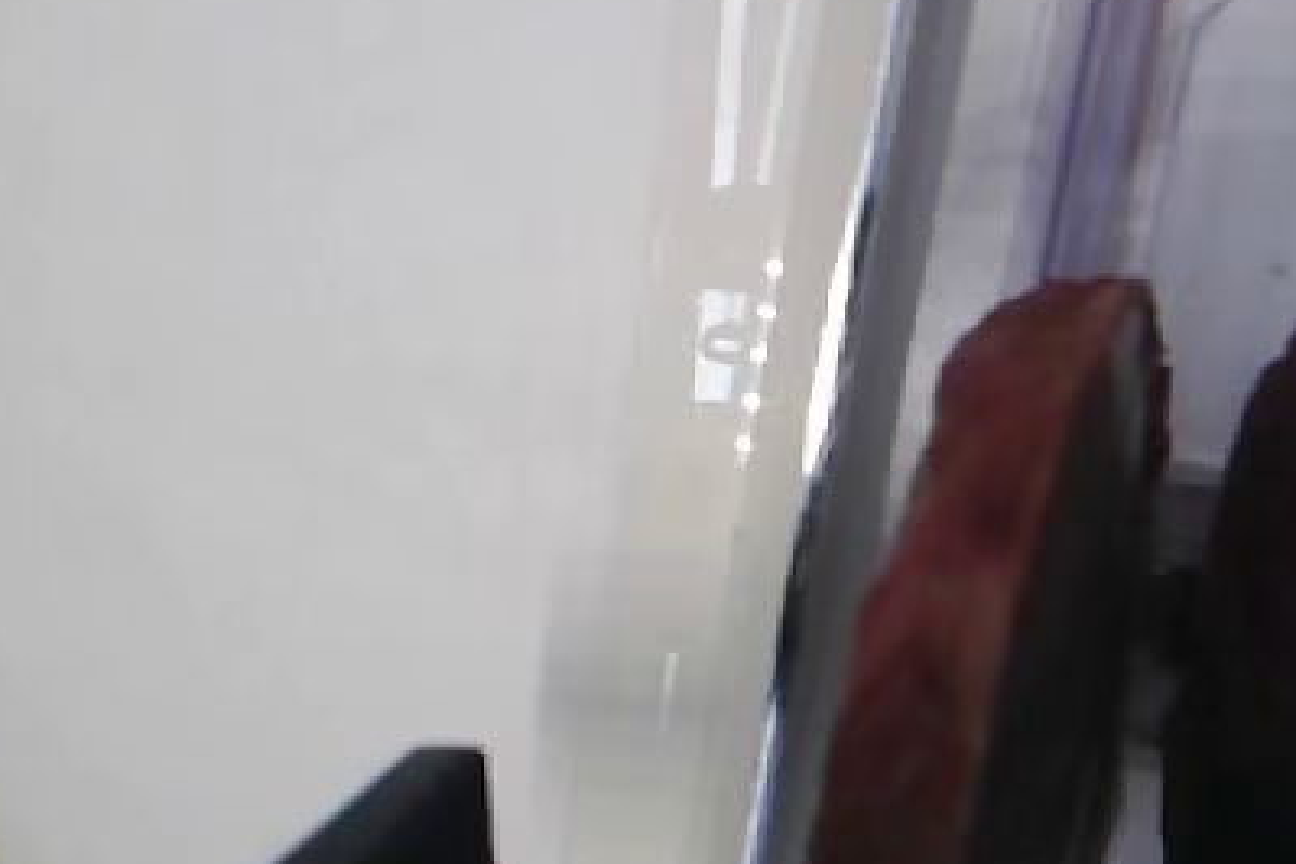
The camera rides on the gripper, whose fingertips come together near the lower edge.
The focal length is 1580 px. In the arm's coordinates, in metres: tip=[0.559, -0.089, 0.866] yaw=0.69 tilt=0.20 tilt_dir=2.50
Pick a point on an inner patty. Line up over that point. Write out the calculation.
Inner patty: pixel (956, 768)
Where the gripper would land: (841, 850)
Gap right in the image ~ 0.009 m
Gap up in the image ~ 0.009 m
Image right, in the arm's axes = (cos(yaw), sin(yaw)) = (cos(0.69), sin(0.69)) = (0.771, 0.637)
Image up, in the arm's axes = (-sin(yaw), cos(yaw)) = (-0.637, 0.771)
Move = gap right * image right + gap up * image up = 0.009 * (0.771, 0.637) + 0.009 * (-0.637, 0.771) = (0.001, 0.013) m
Target = tip + move = (0.559, -0.089) + (0.001, 0.013) = (0.560, -0.076) m
Length of the move = sqrt(0.001**2 + 0.013**2) = 0.013 m
Lined up to begin with (within 0.02 m)? 0.013 < 0.02, so yes
